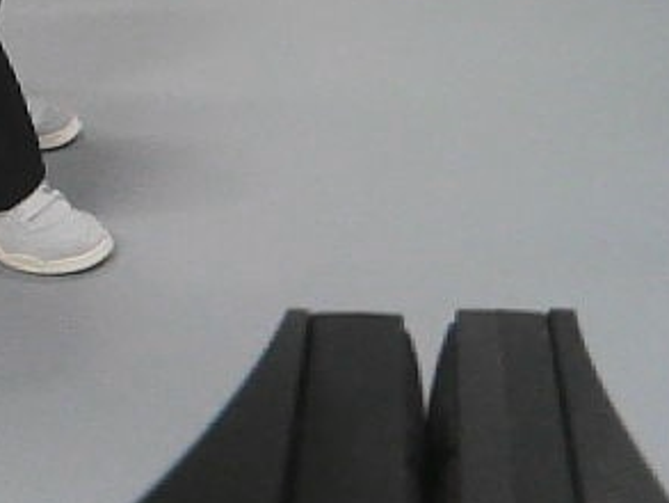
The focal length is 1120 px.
Question: Please estimate how far the spot at (165, 284) lies from the spot at (275, 218). (Unit: meters)
Answer: Roughly 0.19 meters in a straight line.

Question: Using depth, how far is the spot at (503, 165) from the spot at (455, 229) (meters)?
Answer: Looks like 0.17 meters.

Question: Is distance camera to the spot at (640, 291) smaller than 0.9 meters?
Answer: no

Question: From where this photo was taken, how far away is the spot at (165, 284) (meters)?
Answer: Roughly 1.56 meters from the viewpoint.

Question: Of the spot at (368, 398) and the spot at (275, 218), which has the smaller depth?
Answer: The spot at (368, 398) is closer to the camera.

Question: Depth comparison between the spot at (455, 229) and the spot at (138, 67): which is farther?
Answer: I'd go with the spot at (138, 67).

Question: What's the distance from my viewpoint to the spot at (503, 165) (meters)?
Answer: About 1.69 meters.

